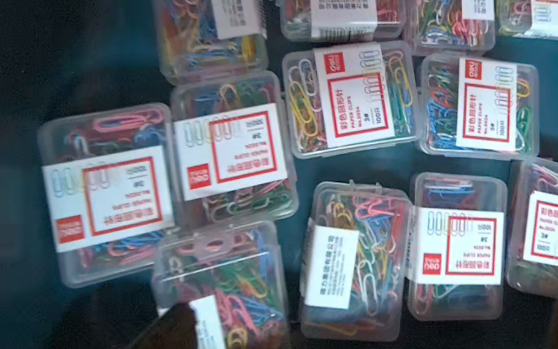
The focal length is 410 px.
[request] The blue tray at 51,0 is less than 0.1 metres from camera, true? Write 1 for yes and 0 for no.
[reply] 0
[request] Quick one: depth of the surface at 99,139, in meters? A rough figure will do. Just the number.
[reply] 0.21
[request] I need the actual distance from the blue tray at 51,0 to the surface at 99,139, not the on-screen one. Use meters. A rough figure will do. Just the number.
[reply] 0.06
